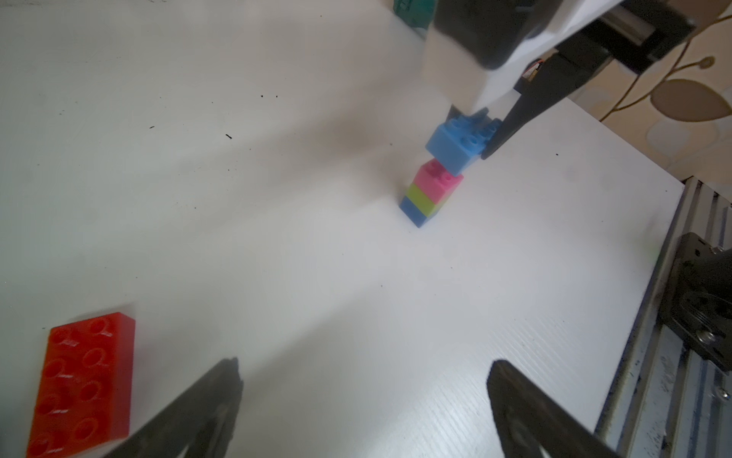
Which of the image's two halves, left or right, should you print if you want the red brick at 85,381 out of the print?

right

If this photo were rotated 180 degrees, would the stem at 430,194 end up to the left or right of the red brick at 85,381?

left

